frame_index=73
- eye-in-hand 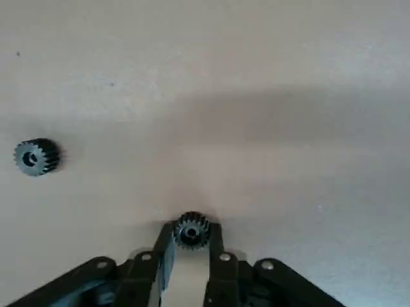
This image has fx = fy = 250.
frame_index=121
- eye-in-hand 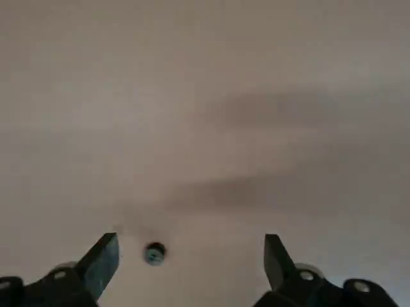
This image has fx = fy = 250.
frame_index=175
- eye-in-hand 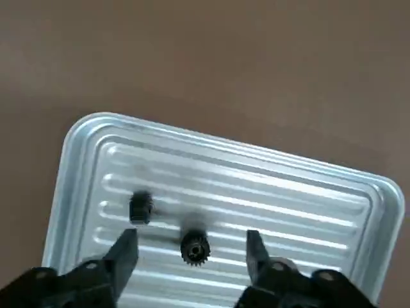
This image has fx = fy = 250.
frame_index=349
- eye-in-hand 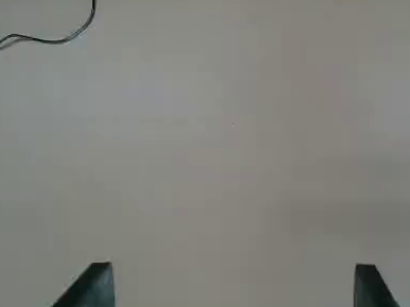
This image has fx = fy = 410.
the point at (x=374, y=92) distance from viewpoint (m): 0.597
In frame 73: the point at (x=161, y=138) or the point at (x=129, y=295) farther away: point at (x=161, y=138)
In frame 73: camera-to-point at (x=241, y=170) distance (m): 0.151
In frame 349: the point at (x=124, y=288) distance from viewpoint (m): 0.664
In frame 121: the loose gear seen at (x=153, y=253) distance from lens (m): 0.257
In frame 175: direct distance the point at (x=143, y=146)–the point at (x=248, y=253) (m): 0.098
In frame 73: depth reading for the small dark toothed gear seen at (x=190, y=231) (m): 0.150
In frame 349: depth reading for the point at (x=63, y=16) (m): 0.648
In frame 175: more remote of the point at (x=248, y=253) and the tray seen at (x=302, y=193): tray seen at (x=302, y=193)
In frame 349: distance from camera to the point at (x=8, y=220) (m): 0.678
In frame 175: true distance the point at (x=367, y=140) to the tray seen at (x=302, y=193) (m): 0.070
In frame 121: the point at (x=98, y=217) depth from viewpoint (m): 0.263
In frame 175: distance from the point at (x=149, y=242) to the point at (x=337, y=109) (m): 0.177
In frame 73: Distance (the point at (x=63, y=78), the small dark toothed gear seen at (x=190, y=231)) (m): 0.118
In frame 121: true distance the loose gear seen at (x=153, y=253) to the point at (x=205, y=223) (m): 0.062
